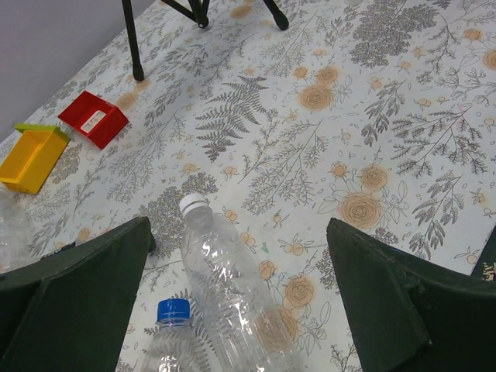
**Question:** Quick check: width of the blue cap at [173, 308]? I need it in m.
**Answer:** About 0.017 m.

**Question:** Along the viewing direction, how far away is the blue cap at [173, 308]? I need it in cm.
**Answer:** About 27.6 cm.

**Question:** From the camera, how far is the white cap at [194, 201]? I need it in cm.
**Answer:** About 32.4 cm.

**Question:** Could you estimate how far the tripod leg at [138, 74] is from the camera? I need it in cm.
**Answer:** About 51.9 cm.

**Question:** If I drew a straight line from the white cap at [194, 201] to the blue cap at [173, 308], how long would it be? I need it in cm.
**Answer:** About 10.8 cm.

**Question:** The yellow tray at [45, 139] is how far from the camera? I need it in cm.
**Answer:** About 50.1 cm.

